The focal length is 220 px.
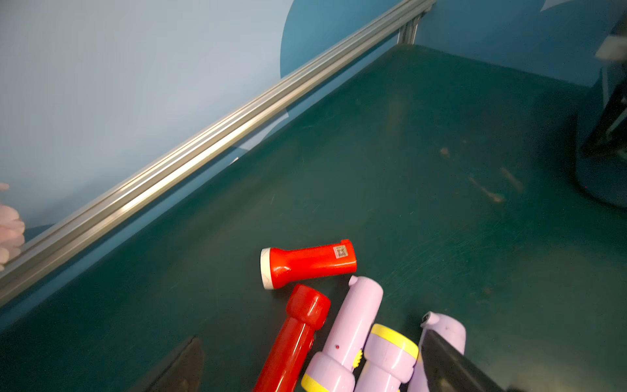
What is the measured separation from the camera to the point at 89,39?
0.234m

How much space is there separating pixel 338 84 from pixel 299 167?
0.249 m

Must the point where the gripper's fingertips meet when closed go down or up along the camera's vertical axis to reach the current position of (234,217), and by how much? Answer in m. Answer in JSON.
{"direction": "up", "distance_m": 0.034}

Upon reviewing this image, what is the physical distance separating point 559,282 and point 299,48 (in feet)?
1.630

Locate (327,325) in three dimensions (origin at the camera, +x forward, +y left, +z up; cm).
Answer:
(25.2, -2.1, -12.8)

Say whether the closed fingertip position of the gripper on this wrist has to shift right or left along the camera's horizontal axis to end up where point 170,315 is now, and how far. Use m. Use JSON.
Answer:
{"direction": "left", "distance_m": 0.179}

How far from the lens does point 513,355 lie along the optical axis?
0.723 ft

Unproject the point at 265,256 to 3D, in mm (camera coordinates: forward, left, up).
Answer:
(255, 52, -54)

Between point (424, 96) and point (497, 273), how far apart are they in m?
0.342

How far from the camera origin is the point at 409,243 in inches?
11.50

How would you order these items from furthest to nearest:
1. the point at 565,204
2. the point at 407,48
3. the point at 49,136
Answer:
the point at 407,48
the point at 565,204
the point at 49,136

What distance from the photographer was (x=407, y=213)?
31.4 centimetres

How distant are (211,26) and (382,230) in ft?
1.161

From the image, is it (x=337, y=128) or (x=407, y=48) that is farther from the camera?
(x=407, y=48)

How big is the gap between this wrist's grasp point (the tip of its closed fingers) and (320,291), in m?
0.185

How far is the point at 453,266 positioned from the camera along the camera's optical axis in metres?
0.271

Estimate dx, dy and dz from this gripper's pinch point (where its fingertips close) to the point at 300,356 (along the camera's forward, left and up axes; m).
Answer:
(0.121, 0.009, -0.088)

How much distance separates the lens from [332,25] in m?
0.432

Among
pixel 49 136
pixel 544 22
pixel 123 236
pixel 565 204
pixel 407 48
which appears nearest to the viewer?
pixel 49 136

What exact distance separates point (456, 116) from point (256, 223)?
1.327 ft

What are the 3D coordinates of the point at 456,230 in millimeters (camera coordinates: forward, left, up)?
(294, -198, -30)

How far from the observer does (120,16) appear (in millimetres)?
240

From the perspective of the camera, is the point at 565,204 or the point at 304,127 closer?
the point at 565,204

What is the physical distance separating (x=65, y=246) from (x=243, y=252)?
8.51 inches

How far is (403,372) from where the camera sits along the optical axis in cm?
19.2

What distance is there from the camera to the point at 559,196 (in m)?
0.303

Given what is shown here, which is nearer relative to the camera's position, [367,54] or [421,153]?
[421,153]
